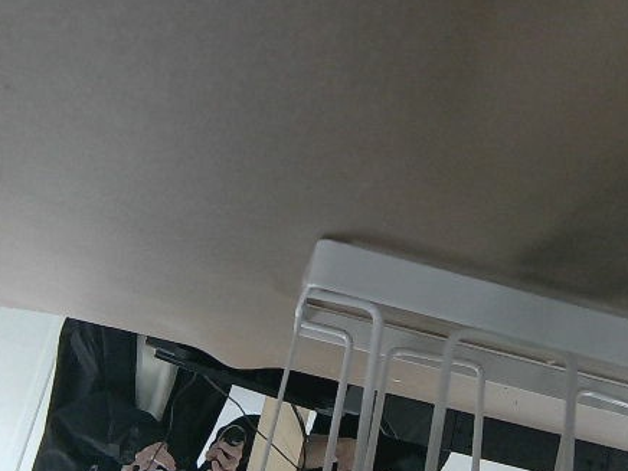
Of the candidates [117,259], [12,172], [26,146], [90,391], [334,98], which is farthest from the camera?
[90,391]

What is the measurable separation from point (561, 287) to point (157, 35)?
5.09 inches

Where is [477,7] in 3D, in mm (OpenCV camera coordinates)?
(20, -28, 82)

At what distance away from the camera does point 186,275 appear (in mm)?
320

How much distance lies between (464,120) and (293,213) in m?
0.081

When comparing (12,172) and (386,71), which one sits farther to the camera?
(12,172)

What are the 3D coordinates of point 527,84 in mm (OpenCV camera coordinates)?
(30, -21, 95)

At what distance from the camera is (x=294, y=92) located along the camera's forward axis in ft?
0.381

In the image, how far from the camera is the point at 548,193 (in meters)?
0.127

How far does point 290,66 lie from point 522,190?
5.3cm

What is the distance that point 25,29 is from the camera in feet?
0.395

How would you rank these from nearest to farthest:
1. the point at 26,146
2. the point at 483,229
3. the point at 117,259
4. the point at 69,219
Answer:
the point at 483,229 → the point at 26,146 → the point at 69,219 → the point at 117,259

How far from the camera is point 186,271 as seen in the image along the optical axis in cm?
31.2

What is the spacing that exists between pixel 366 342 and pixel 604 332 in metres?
0.139

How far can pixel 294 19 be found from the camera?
95mm

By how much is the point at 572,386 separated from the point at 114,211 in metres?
0.163

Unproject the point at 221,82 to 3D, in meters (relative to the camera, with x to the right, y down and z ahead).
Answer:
(-0.016, -0.026, 0.120)

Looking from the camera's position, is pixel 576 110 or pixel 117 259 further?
pixel 117 259

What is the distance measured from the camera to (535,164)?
0.386ft

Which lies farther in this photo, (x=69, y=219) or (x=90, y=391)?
(x=90, y=391)

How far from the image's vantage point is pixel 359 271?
7.50 inches

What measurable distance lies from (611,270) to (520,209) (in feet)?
0.130

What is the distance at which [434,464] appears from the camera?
201 mm
